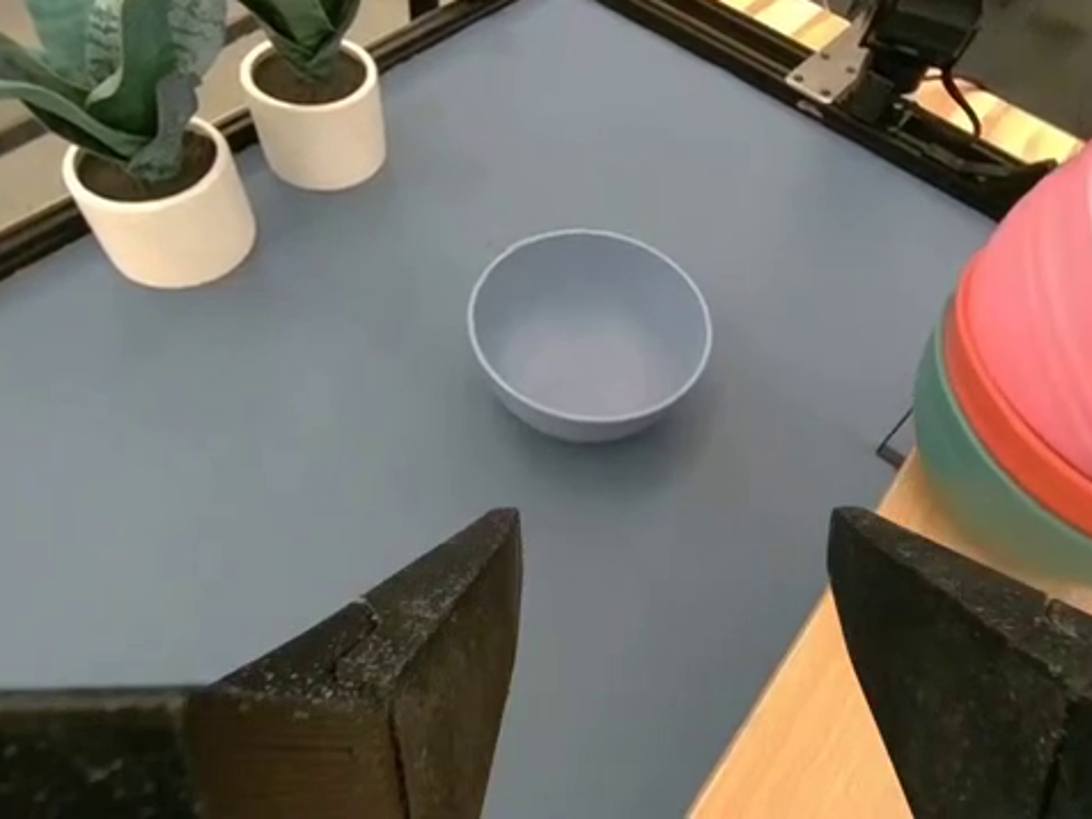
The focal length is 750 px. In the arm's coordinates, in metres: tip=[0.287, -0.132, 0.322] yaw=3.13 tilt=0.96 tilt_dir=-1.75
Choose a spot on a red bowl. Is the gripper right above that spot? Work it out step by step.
Red bowl: pixel (1028, 441)
Spot straight below the gripper: (491, 804)
Offset right in the picture ≈ 0.160 m
Offset up in the picture ≈ 0.091 m
Picture right, in the arm's axes = (cos(yaw), sin(yaw)) = (cos(3.13), sin(3.13)) = (-1.000, 0.012)
Picture up, in the arm's axes = (-sin(yaw), cos(yaw)) = (-0.012, -1.000)
Move = offset right × picture right + offset up × picture up = 0.160 × (-1.000, 0.012) + 0.091 × (-0.012, -1.000) = (-0.161, -0.089) m
Goal = tip + move = (0.287, -0.132) + (-0.161, -0.089) = (0.126, -0.221) m
Distance to move = √((-0.161)² + (-0.089)²) = 0.184 m
Lined up (within 0.02 m)? 0.184 ≥ 0.02, so no
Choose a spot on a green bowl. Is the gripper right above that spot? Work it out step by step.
Green bowl: pixel (966, 492)
Spot straight below the gripper: (491, 804)
Offset right in the picture ≈ 0.170 m
Offset up in the picture ≈ 0.097 m
Picture right, in the arm's axes = (cos(yaw), sin(yaw)) = (cos(3.13), sin(3.13)) = (-1.000, 0.012)
Picture up, in the arm's axes = (-sin(yaw), cos(yaw)) = (-0.012, -1.000)
Move = offset right × picture right + offset up × picture up = 0.170 × (-1.000, 0.012) + 0.097 × (-0.012, -1.000) = (-0.171, -0.095) m
Goal = tip + move = (0.287, -0.132) + (-0.171, -0.095) = (0.116, -0.227) m
Distance to move = √((-0.171)² + (-0.095)²) = 0.196 m
Lined up (within 0.02 m)? 0.196 ≥ 0.02, so no
